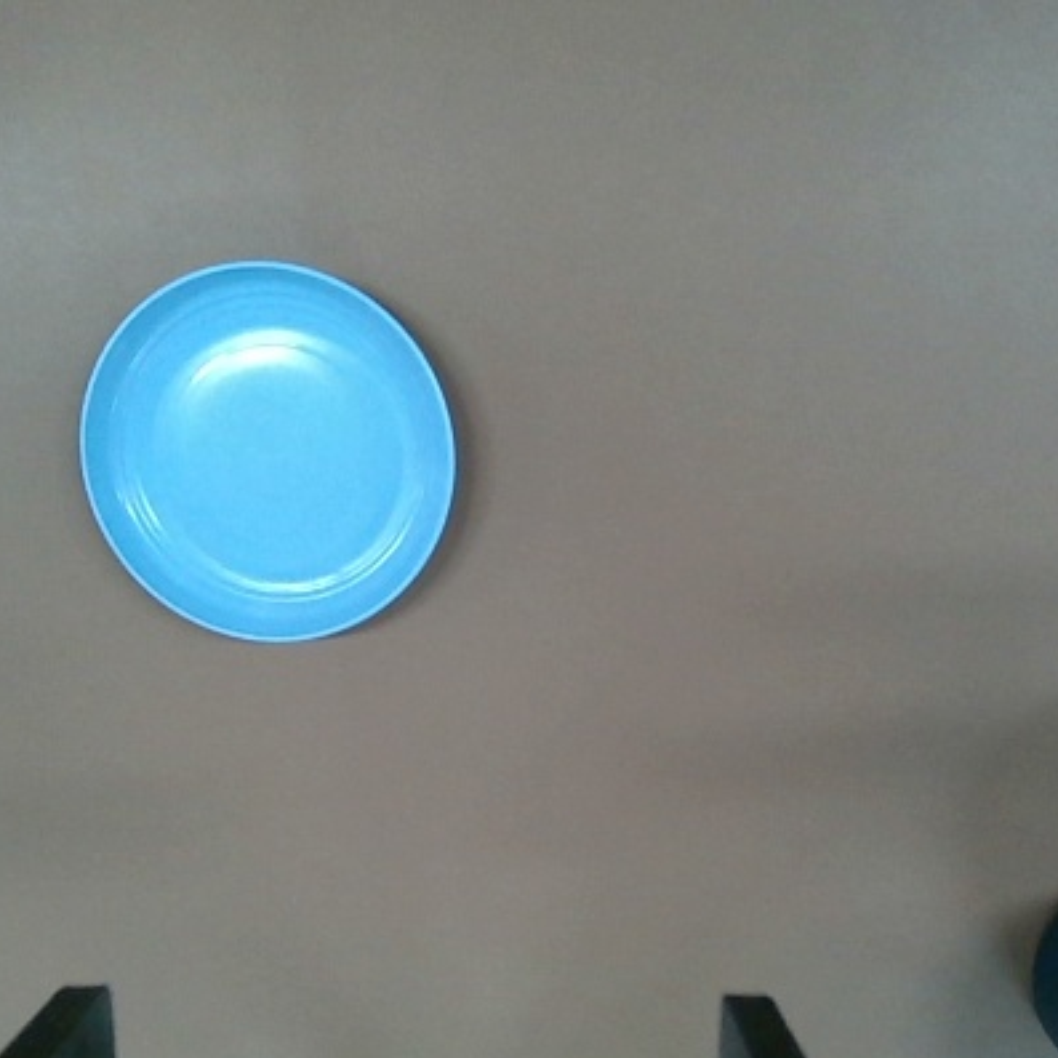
- How wide is the blue plate, so I know how far to open the claw? Use a full sentence.
- Measured across, the blue plate comes to 7.9 in.
- Depth reading at the blue plate? Use a full sentence.
- Looking through the camera, the blue plate is about 22.1 in away.
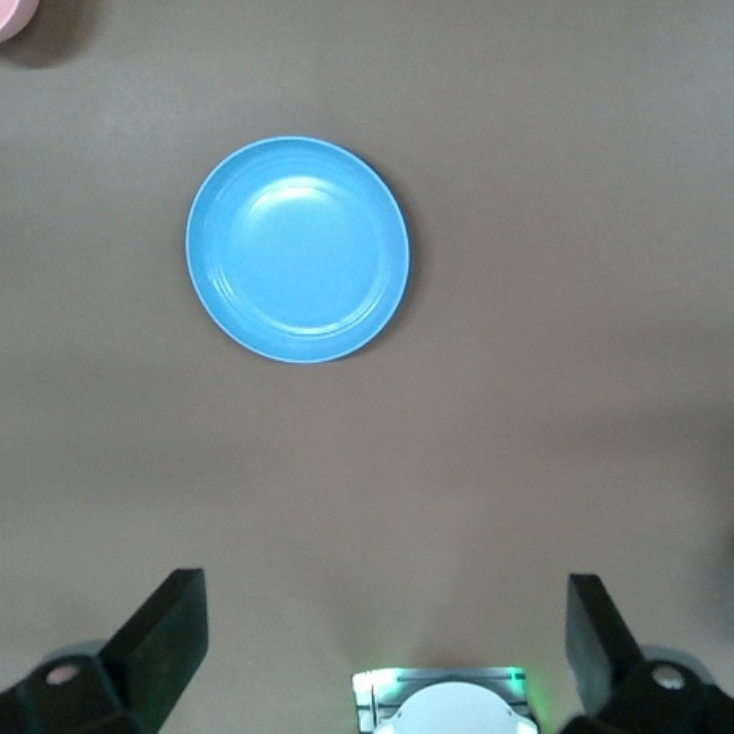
- Depth reading at the blue plate? Use a full sentence.
- Looking through the camera, the blue plate is about 22.1 in away.
